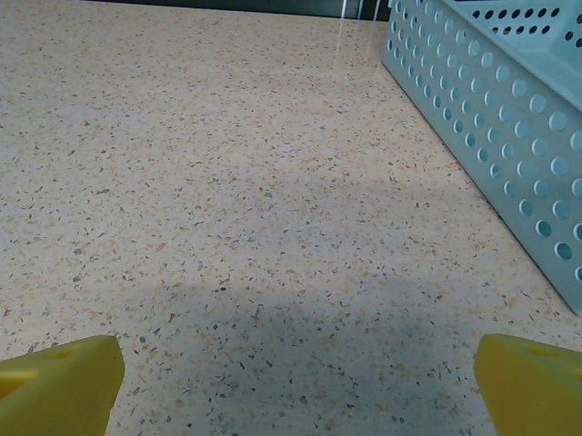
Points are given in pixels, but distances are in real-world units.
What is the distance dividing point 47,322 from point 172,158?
120 millimetres

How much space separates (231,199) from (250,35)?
222 mm

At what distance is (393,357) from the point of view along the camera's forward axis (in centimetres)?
16.3

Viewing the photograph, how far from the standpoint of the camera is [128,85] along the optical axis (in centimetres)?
28.9

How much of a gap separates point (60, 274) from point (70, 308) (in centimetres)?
2.2

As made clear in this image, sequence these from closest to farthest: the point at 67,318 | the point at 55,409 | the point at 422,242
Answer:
the point at 55,409 → the point at 67,318 → the point at 422,242

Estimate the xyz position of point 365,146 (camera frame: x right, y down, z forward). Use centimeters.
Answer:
(5.2, -5.4, 25.7)

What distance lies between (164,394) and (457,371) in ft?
0.425

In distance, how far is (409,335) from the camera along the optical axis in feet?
0.557

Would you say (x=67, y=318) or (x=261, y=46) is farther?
(x=261, y=46)

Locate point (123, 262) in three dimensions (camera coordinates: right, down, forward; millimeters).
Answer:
(-89, 21, 186)

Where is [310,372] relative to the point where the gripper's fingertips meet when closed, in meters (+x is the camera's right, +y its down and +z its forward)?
(0.007, 0.032, 0.063)

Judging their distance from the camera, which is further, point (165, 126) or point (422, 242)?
point (165, 126)

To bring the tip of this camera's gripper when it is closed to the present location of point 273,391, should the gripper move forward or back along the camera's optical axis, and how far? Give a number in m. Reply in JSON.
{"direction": "forward", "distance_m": 0.058}

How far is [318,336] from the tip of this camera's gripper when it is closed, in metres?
0.077

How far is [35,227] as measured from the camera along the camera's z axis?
196mm

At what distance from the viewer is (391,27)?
30.6 centimetres

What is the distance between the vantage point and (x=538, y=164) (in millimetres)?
184

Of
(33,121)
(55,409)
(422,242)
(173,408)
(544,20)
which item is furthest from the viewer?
(544,20)

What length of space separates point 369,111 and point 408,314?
17.3cm

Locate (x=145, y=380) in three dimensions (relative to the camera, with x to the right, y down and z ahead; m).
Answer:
(-0.063, 0.068, 0.151)

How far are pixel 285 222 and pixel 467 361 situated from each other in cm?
11.7

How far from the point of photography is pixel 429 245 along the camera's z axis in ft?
0.670

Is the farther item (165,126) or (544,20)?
(544,20)

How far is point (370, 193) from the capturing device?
0.746 ft

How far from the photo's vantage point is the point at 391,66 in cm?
31.8

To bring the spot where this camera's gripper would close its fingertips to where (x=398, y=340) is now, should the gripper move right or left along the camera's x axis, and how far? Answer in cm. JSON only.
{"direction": "right", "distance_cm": 4.9}
